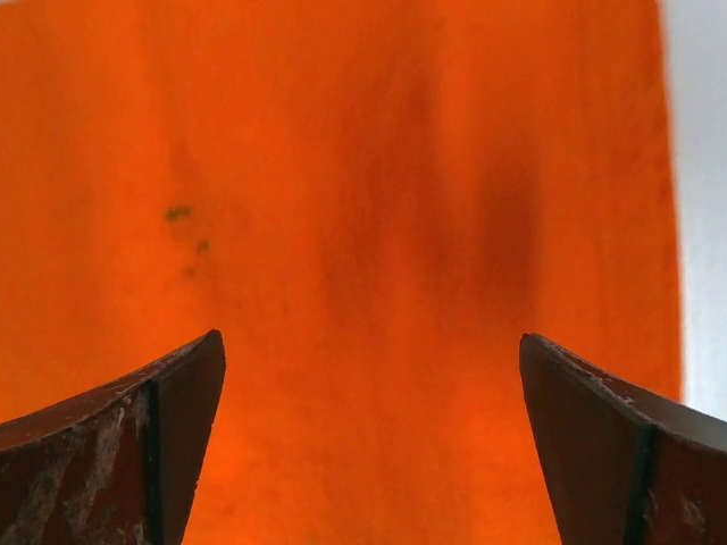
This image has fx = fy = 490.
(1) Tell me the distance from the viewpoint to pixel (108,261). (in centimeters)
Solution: 25 centimeters
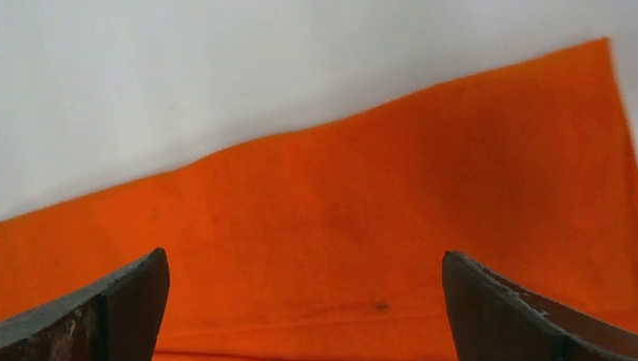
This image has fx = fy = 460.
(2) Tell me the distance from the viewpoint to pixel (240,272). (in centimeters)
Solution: 25 centimeters
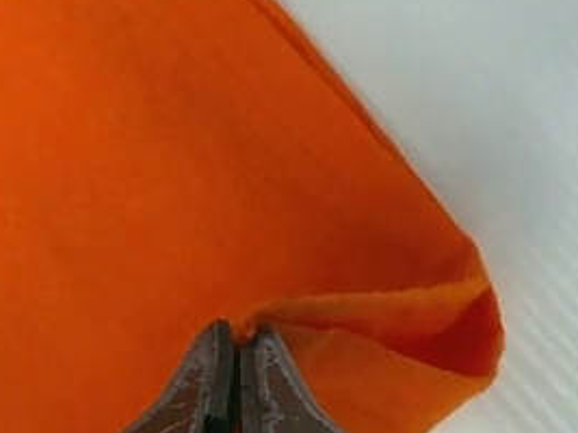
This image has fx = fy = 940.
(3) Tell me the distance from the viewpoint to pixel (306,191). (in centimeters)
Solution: 23 centimeters
